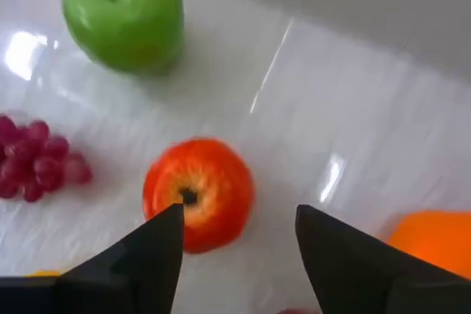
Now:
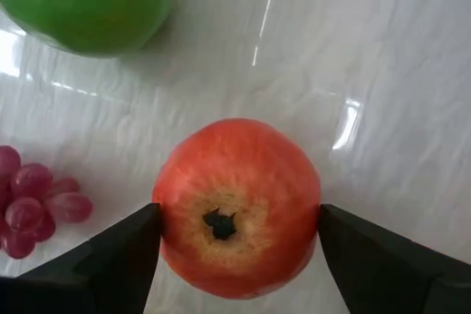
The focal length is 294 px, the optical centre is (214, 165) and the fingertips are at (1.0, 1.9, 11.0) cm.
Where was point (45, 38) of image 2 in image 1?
[90, 54]
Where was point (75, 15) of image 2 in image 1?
[115, 45]
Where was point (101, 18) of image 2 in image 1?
[131, 49]
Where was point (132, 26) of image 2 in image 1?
[150, 58]
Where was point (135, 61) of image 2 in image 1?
[147, 81]
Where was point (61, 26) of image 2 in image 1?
[104, 49]
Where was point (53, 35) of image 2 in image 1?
[97, 54]
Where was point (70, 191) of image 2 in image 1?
[78, 161]
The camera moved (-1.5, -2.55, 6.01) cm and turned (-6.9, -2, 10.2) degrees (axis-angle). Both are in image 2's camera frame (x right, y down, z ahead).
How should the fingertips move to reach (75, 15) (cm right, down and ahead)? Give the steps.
In image 1: (115, 45)
Lens distortion: small
With the camera's turn undone = (115, 45) rotated by (6.9, 2, -10.2) degrees = (98, 23)
Disparity in x = 98 - 75 = 23 px
Pixels from centre = 98 - 214 = -116 px
Depth = (focal length · move right - pixels from centre · move ahead) / disparity = (294 · (-1.5) - (-116) · 6.01) / 23 = (-441 - (-697.16)) / 23 = 256.16 / 23 = 11.1 cm
Right of the camera = (x - centre x) · depth / focal length = (75 - 214) · 11.1 / 294 = -5.2 cm
Down from the camera = (y - centre y) · depth / focal length = (15 - 165) · 11.1 / 294 = -5.7 cm
Offset = (right, down, depth) - fingertips = (-5.2, -5.7, 11.1) - (1.0, 1.9, 11.0) = (-6.2, -7.6, 0.1) cm
Between the fingers? no
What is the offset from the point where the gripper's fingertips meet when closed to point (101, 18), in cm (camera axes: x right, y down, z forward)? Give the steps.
In image 1: (131, 49)
Lens distortion: small
With the camera's turn undone = (131, 49) rotated by (6.9, 2, -10.2) degrees = (115, 24)
Disparity in x = 115 - 101 = 14 px
Pixels from centre = 115 - 214 = -99 px
Depth = (focal length · move right - pixels from centre · move ahead) / disparity = (294 · (-1.5) - (-99) · 6.01) / 14 = (-441 - (-594.99)) / 14 = 153.99 / 14 = 11.0 cm
Right of the camera = (x - centre x) · depth / focal length = (101 - 214) · 11.0 / 294 = -4.2 cm
Down from the camera = (y - centre y) · depth / focal length = (18 - 165) · 11.0 / 294 = -5.5 cm
Offset = (right, down, depth) - fingertips = (-4.2, -5.5, 11.0) - (1.0, 1.9, 11.0) = (-5.2, -7.4, 0.0) cm
Between the fingers? no
